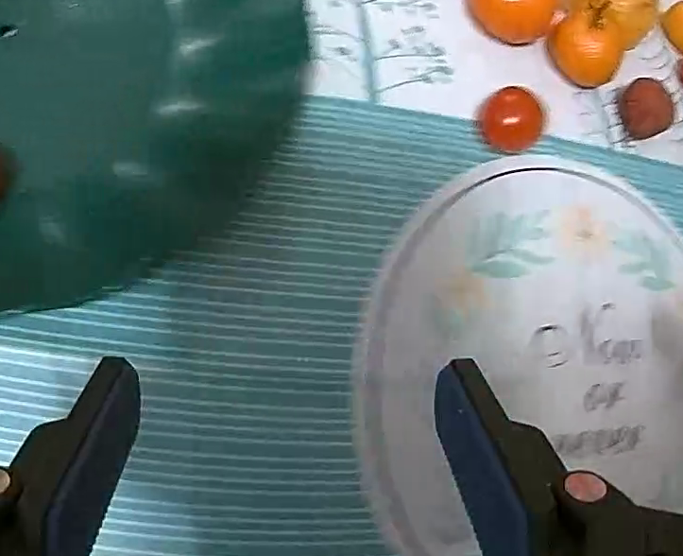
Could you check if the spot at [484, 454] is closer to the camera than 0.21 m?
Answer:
Yes.
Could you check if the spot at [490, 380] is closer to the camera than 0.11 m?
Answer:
No.
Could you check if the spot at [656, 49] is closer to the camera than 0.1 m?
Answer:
No.
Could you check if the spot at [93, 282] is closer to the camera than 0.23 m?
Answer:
Yes.
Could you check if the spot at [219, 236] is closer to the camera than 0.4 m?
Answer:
Yes.
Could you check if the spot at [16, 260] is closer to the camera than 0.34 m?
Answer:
Yes.
